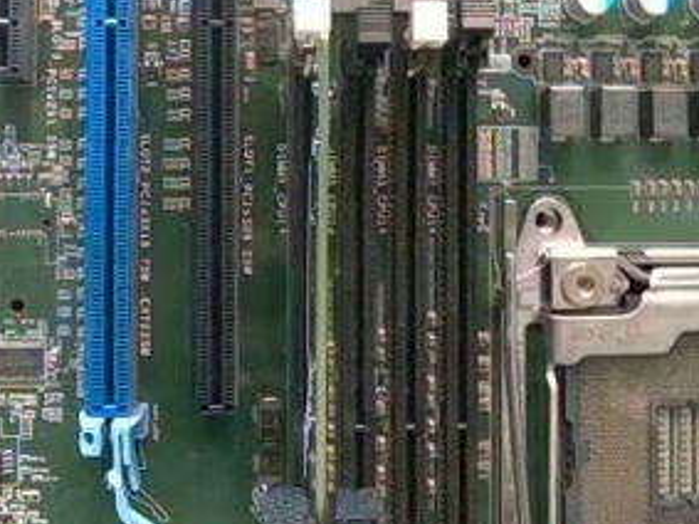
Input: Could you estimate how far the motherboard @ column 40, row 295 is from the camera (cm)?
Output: 19.5 cm.
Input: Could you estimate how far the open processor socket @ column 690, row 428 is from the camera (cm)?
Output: 21.0 cm.
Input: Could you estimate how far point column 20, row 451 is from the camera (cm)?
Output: 19.7 cm.
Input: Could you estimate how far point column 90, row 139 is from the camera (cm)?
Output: 18.6 cm.
